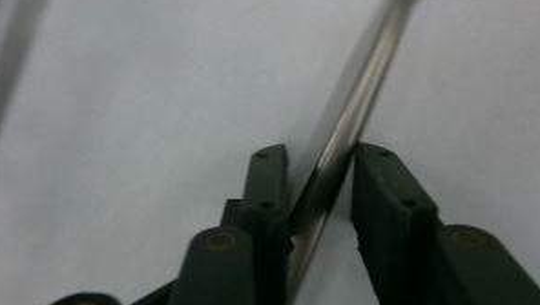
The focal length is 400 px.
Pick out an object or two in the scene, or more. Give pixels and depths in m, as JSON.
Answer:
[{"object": "handle", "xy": [358, 84], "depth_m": 0.105}]

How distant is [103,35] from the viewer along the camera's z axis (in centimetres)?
10.7

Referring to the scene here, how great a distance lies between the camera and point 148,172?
0.11 metres

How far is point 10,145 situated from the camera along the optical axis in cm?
11.2

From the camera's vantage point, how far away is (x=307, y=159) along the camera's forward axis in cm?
10.0

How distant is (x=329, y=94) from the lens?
10.5 cm

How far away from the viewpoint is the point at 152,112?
109 millimetres

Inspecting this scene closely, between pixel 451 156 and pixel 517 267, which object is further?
pixel 451 156

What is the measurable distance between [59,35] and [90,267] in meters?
0.06

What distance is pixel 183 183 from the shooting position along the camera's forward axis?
4.34 inches

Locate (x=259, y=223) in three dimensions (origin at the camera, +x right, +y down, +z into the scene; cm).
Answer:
(-0.2, 1.2, 6.9)

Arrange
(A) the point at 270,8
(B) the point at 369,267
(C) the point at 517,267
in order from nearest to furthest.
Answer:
(C) the point at 517,267 < (B) the point at 369,267 < (A) the point at 270,8

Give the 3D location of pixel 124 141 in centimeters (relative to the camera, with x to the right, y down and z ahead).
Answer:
(-4.0, -0.3, 11.0)

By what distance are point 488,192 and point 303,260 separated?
5.4 cm

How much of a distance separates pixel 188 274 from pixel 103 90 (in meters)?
0.07

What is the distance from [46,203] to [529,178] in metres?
0.13

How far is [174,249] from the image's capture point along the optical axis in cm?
11.2

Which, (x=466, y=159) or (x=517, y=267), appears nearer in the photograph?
(x=517, y=267)
